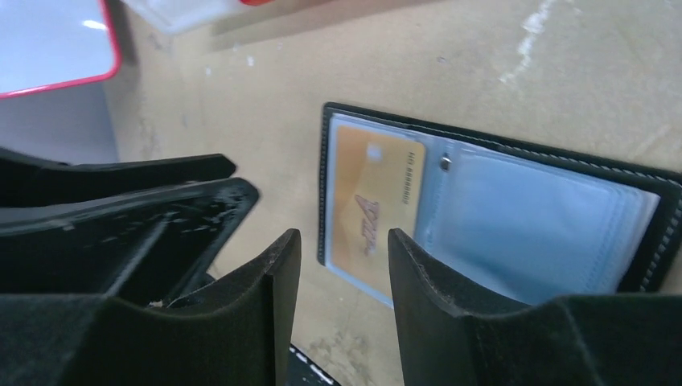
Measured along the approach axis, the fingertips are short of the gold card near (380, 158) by 40 mm.
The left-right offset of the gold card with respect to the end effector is 17 mm right.
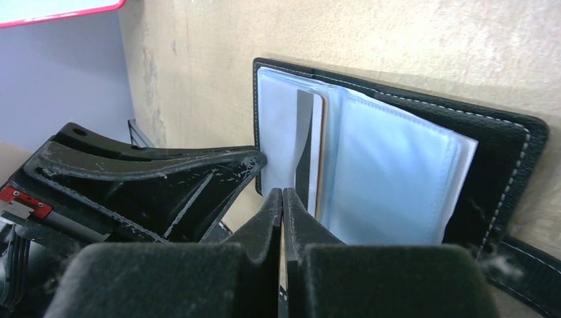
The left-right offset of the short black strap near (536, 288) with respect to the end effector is 84 mm right.
